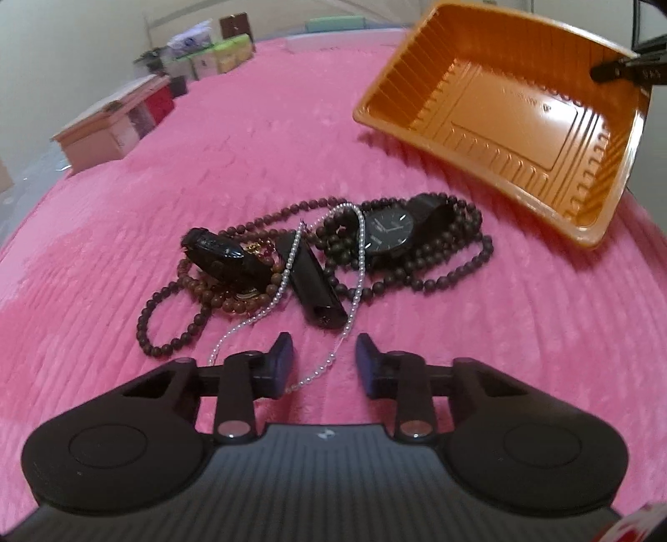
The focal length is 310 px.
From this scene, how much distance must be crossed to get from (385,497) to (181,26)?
210.7 centimetres

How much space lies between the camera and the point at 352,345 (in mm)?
165

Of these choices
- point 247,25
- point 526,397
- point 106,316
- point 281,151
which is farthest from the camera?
point 247,25

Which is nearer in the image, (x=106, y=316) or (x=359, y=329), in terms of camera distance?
(x=359, y=329)

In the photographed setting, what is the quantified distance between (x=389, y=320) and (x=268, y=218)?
0.129m

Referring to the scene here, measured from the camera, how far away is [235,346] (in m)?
0.174

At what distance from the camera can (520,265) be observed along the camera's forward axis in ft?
0.598

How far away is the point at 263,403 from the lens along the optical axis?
0.488 ft

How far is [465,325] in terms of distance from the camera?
0.529ft

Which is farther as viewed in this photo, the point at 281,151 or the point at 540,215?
the point at 281,151

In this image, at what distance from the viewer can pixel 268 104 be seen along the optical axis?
1.472 ft

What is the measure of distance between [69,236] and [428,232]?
0.407 metres

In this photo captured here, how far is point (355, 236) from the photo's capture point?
0.673ft

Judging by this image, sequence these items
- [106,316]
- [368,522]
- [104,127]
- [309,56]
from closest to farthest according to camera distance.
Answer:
[368,522], [106,316], [104,127], [309,56]

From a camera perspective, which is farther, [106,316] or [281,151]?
[281,151]

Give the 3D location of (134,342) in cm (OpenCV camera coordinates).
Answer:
(-13.3, 5.4, 18.2)

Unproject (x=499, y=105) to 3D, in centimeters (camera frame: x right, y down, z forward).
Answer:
(18.9, -17.3, 26.7)

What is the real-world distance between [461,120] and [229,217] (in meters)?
0.259

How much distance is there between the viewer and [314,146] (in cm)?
32.3

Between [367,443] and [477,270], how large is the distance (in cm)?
16.2

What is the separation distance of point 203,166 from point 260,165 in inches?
3.10

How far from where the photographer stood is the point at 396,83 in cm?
29.2

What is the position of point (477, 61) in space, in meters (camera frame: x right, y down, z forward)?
(0.185, -0.248, 0.286)
